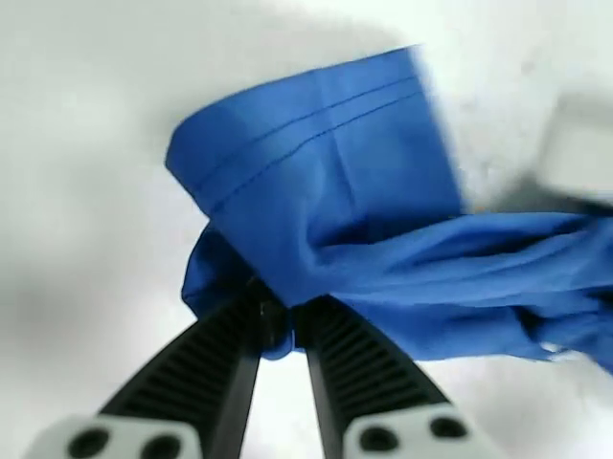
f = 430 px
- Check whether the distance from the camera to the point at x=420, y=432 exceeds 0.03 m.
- yes
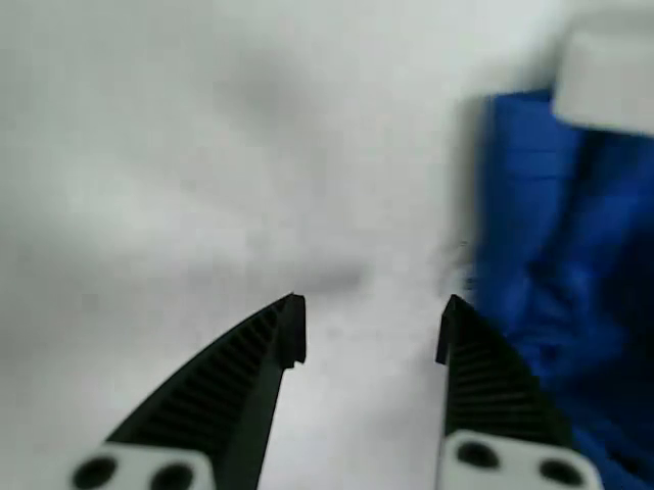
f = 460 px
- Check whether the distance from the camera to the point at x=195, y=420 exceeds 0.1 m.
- no
